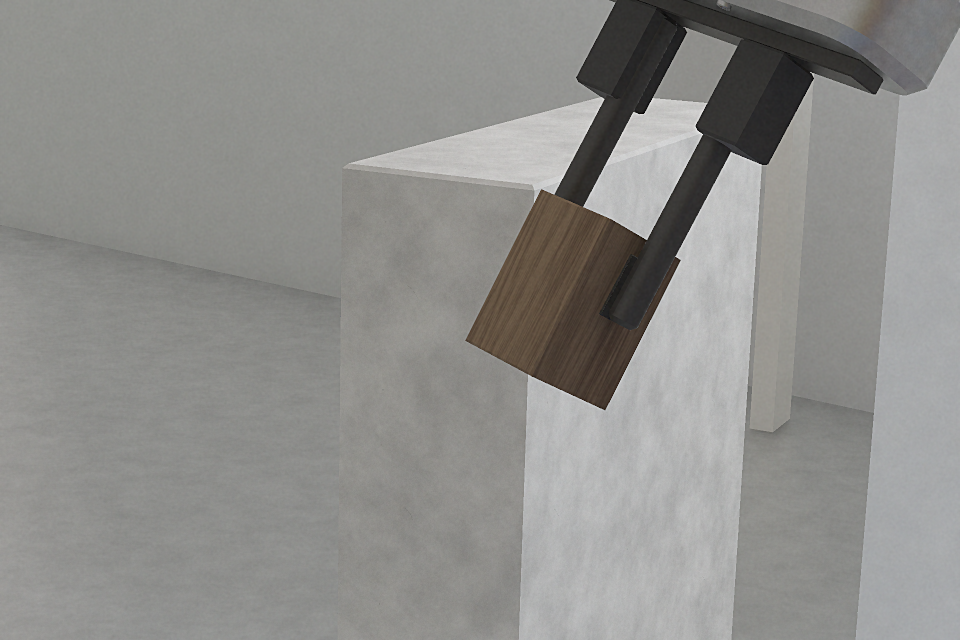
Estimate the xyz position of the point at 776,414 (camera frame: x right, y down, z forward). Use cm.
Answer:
(59.9, 19.1, 387.9)

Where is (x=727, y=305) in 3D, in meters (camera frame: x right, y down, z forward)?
(0.269, -0.016, 2.091)

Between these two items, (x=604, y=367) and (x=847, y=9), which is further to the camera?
(x=604, y=367)

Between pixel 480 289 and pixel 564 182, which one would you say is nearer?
pixel 564 182

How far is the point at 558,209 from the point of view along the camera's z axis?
63.9cm

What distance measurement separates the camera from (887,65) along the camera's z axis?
593 mm

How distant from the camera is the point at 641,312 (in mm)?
631

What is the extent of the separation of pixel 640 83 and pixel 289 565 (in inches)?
99.25

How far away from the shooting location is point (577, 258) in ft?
2.056

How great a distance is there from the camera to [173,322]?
4.615 metres

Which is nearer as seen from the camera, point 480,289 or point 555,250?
point 555,250

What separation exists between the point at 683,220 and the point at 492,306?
7.0 centimetres

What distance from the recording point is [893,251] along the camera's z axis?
217.1 cm

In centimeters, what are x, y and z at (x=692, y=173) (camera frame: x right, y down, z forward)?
(6.9, -4.8, 62.7)

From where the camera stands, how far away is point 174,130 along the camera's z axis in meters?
5.160

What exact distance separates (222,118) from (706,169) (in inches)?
177.38

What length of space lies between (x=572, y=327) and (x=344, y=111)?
13.784 feet

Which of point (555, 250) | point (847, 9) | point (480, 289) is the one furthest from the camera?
point (480, 289)

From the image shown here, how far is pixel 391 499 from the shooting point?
1.732 m

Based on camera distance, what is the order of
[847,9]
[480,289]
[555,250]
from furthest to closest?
[480,289]
[555,250]
[847,9]

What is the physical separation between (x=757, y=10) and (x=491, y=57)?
12.813 ft

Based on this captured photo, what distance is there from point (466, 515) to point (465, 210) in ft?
0.898

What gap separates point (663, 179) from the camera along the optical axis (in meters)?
1.866
